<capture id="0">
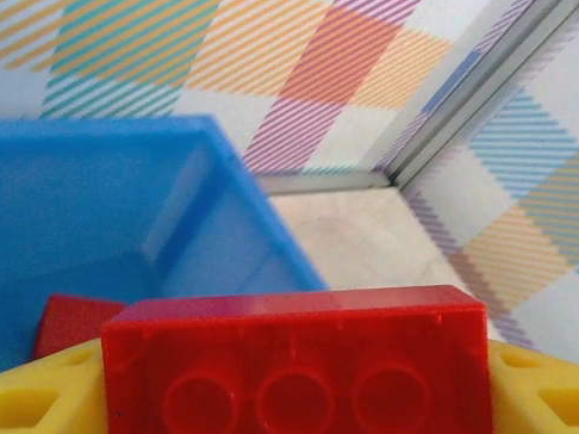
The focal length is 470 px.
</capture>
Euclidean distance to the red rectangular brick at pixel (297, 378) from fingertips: 0.019 m.
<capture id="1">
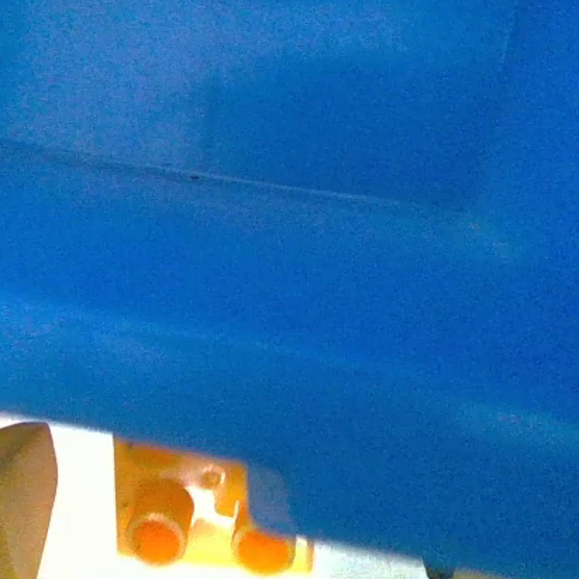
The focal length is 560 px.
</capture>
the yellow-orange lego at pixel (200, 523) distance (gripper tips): 0.012 m.
